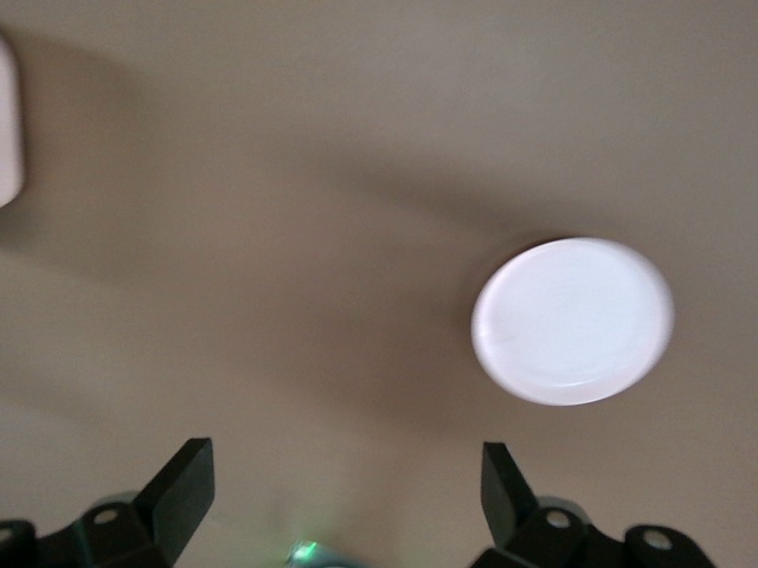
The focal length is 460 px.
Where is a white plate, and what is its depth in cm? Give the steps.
Position in the image: (572, 322)
Endpoints: (474, 346), (670, 297)
Size in pixels = √((670 − 474)² + (346 − 297)²) = 202 px
Real size ≈ 20.1 cm
Distance = focal length × real size ÷ size in pixels = 460 × 20.1 ÷ 202 = 45.8 cm
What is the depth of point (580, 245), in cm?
44.4
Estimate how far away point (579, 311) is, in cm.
47.2
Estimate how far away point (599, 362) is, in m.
0.487
